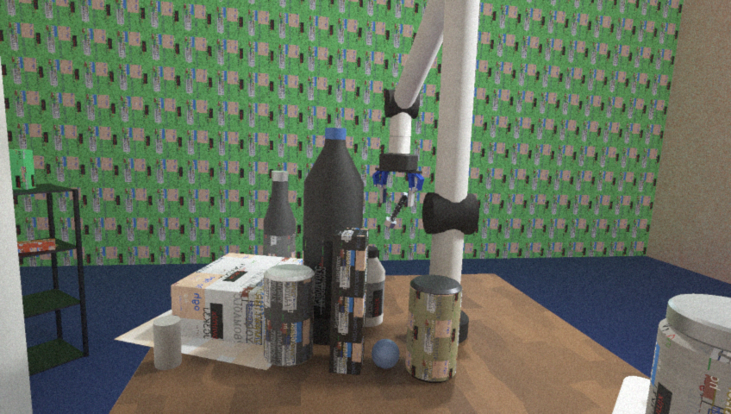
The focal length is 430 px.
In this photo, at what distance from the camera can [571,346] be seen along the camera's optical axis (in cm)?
65.6

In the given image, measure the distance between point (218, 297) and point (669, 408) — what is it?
529 millimetres

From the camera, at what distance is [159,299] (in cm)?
263.8

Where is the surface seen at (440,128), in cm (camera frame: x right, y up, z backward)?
(10.9, 11.2, -62.3)

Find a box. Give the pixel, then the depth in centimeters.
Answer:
(348, 300), 53.7 centimeters

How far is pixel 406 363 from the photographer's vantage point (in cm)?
56.1

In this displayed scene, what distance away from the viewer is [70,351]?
197.6 centimetres

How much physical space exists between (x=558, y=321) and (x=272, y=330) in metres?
0.492

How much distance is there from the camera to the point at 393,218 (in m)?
1.007

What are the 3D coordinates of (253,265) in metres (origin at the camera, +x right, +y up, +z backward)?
(-0.190, -0.099, -0.738)

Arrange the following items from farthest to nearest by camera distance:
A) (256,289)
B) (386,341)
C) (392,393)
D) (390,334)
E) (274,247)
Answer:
(274,247), (390,334), (256,289), (386,341), (392,393)

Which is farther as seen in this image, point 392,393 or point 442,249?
point 442,249

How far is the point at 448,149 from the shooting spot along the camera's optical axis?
24.20 inches

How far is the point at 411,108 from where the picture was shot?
94.5 centimetres

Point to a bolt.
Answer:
[390, 220]

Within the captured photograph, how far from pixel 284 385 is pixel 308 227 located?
0.209m

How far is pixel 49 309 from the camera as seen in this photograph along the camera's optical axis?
182.4cm

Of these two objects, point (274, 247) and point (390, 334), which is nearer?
point (390, 334)

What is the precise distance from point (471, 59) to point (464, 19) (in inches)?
2.08

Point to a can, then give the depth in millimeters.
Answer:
(288, 314), 548 millimeters
